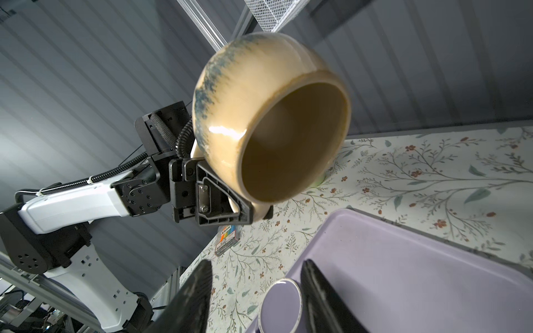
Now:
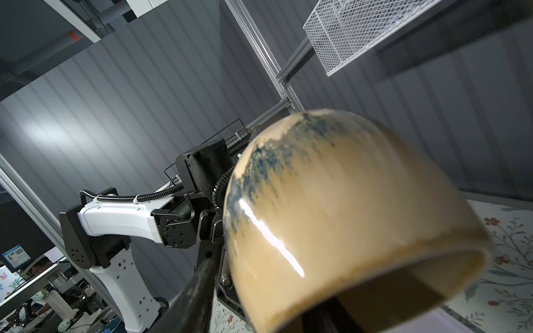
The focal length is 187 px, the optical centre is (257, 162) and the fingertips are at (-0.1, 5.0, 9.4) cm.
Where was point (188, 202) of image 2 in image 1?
[152, 165]
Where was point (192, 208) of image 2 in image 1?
[157, 170]
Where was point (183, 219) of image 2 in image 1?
[148, 181]
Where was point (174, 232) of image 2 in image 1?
[140, 196]
